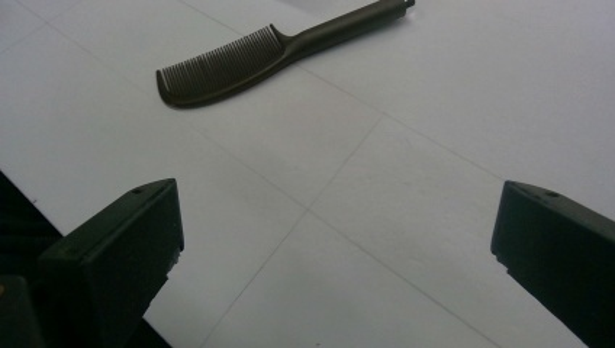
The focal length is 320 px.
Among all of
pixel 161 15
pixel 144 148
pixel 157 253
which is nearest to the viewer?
pixel 157 253

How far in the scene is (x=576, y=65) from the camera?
9.52 inches

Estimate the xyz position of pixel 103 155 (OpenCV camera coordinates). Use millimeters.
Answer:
(-148, -13, 228)

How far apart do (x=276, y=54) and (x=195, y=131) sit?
0.289 ft

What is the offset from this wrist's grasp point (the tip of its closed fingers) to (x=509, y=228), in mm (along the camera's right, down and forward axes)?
(46, 8, -27)

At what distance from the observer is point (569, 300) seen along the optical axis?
70 mm

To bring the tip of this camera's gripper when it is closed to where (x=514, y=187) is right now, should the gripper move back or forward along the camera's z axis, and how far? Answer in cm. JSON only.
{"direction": "back", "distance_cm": 2.9}

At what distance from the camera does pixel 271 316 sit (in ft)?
0.586

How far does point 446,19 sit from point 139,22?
0.272 m

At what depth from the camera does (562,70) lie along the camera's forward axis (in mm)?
241

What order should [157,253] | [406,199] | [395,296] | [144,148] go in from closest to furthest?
[157,253]
[395,296]
[406,199]
[144,148]

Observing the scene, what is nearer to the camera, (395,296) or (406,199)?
(395,296)

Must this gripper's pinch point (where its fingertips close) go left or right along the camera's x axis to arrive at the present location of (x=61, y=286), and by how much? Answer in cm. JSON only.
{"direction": "left", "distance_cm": 5.2}

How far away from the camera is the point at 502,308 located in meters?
0.175

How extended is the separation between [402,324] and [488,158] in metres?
0.123

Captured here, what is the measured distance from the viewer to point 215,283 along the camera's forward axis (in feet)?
0.616

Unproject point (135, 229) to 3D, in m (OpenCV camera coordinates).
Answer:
(-0.038, 0.012, 0.069)

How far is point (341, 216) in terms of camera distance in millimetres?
201

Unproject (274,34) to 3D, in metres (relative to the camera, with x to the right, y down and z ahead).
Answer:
(-0.026, -0.115, 0.259)

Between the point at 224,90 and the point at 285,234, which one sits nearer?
the point at 285,234

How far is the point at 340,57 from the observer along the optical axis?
0.256 meters

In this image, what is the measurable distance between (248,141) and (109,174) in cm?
10.0

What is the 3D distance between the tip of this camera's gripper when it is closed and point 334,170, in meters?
0.103

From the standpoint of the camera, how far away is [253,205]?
207 mm

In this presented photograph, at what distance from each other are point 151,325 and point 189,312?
0.022m

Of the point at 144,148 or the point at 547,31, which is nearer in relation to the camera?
the point at 144,148

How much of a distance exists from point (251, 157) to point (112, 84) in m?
0.139
